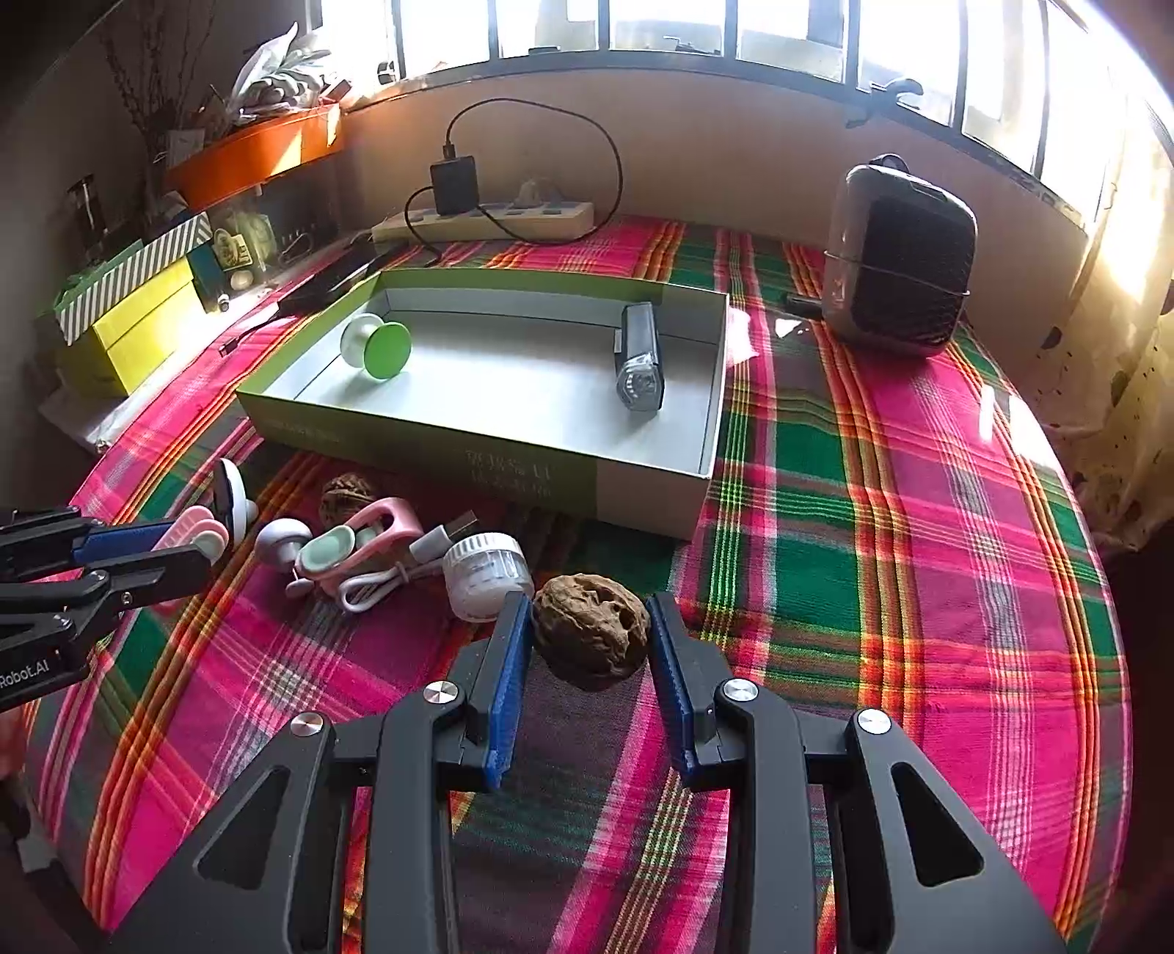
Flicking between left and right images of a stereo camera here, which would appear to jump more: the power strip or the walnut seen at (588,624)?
The walnut
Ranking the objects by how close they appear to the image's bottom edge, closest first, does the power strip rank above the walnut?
No
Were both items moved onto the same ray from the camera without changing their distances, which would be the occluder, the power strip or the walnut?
The walnut
